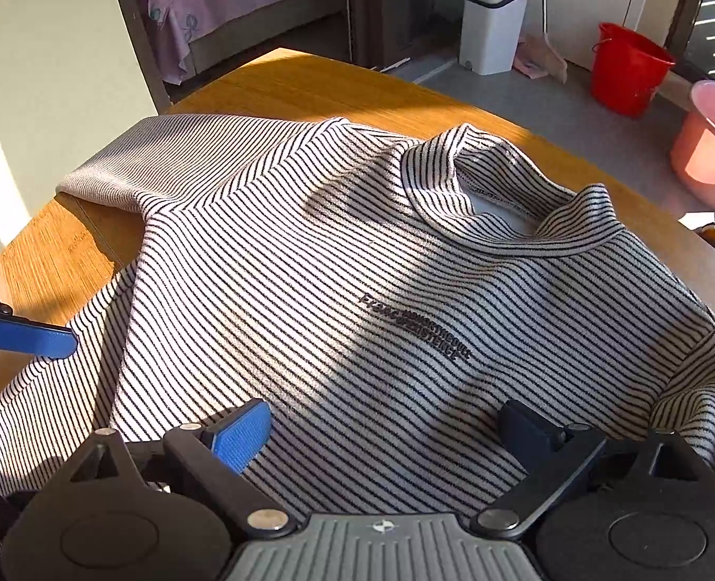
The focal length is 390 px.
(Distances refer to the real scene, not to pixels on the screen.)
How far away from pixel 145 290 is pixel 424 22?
167.2 centimetres

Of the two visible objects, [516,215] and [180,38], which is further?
[180,38]

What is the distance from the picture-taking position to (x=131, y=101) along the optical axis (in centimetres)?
58.3

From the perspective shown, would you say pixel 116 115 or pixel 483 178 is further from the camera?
pixel 116 115

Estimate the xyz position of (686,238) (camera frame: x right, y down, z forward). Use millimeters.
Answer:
(213, -39, 188)

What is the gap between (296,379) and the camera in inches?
6.02

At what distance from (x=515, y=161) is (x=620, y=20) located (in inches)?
68.36

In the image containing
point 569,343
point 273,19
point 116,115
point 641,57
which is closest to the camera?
point 569,343

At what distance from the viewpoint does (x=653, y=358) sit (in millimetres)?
125

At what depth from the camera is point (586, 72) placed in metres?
1.327

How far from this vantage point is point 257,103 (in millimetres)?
278

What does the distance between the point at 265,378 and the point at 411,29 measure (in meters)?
1.532

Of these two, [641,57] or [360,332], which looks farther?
[641,57]

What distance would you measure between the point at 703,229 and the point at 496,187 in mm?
1139

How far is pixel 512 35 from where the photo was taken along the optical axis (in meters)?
1.175

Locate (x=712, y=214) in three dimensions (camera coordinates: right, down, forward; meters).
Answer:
(1.151, -0.277, 0.874)

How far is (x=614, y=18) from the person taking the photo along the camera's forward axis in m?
1.087

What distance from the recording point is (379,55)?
117.2 centimetres

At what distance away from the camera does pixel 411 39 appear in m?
1.283

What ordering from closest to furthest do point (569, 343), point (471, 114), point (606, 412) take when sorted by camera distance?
point (606, 412)
point (569, 343)
point (471, 114)

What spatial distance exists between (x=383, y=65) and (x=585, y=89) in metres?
0.836

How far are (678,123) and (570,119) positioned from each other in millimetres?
598

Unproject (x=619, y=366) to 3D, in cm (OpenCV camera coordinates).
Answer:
(10.3, 2.9, 12.8)
